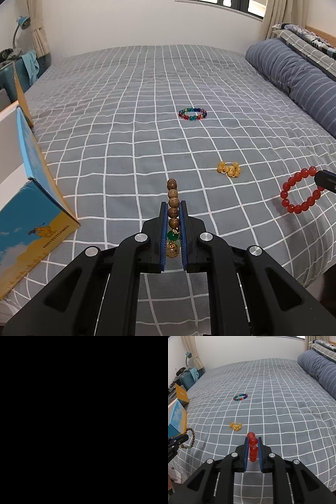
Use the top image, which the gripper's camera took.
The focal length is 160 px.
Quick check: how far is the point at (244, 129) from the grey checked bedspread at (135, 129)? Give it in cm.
24.5 cm.
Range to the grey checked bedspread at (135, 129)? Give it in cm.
31.3 cm.
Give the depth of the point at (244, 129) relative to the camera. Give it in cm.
33.2 cm.
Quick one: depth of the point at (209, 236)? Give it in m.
0.071 m.
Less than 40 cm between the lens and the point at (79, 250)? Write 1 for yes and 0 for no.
1
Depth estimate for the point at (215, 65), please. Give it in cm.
73.7 cm.
